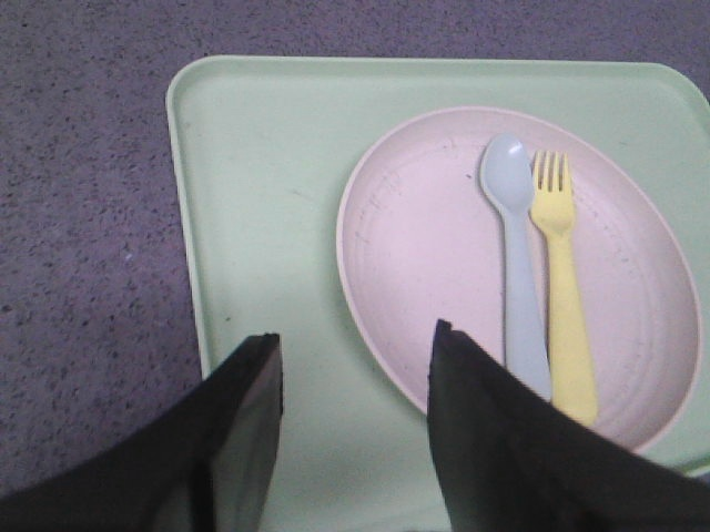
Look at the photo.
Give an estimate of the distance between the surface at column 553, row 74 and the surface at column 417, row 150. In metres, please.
around 0.147 m
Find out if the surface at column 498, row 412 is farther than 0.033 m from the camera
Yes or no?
yes
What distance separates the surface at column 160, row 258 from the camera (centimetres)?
around 25.8 cm
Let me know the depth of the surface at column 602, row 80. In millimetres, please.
around 405 mm
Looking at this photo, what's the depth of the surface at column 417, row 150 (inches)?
around 12.3 in
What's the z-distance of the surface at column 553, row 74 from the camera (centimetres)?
around 39.0 cm
